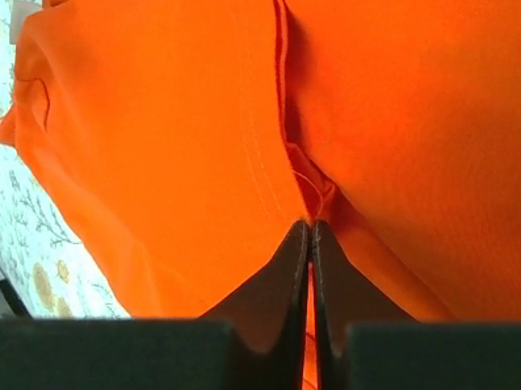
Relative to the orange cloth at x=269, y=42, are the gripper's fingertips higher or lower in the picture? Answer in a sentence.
In the picture, the gripper's fingertips appear lower than the orange cloth at x=269, y=42.
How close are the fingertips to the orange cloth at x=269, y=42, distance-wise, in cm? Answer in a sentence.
From the end effector fingertips to the orange cloth at x=269, y=42 it is 5.9 centimetres.
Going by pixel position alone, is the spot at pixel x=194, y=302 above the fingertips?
No.
